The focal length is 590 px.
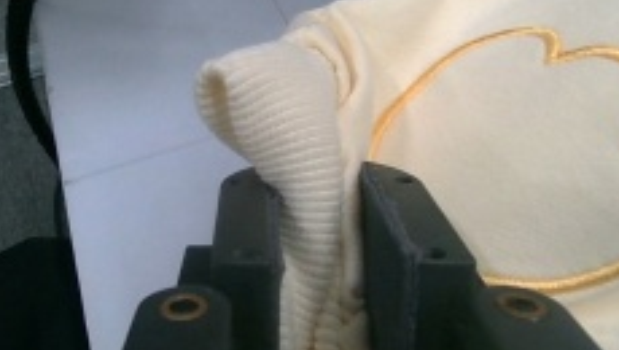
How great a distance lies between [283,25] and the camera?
10.20 inches

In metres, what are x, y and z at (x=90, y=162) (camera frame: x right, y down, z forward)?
(-0.084, -0.005, 0.218)

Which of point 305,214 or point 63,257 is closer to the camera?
point 305,214

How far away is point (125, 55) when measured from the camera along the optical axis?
0.818ft

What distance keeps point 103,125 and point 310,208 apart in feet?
0.504

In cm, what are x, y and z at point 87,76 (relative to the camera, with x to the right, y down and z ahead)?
(-9.5, -4.2, 24.3)

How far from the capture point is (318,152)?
0.101 m

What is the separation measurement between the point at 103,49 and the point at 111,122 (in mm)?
43

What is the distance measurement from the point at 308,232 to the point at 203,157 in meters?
0.124

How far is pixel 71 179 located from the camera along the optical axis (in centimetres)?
21.4

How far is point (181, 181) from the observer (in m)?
0.213

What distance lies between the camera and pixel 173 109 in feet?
0.763

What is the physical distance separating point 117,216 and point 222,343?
0.154 m

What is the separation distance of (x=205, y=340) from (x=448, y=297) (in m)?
0.033

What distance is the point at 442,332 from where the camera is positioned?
0.079m

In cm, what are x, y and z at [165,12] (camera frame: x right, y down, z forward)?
(-6.6, -7.5, 26.4)

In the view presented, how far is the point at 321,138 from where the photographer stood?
10.1 cm

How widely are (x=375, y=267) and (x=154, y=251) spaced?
12.0 cm

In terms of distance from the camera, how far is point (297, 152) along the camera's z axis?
3.86 inches
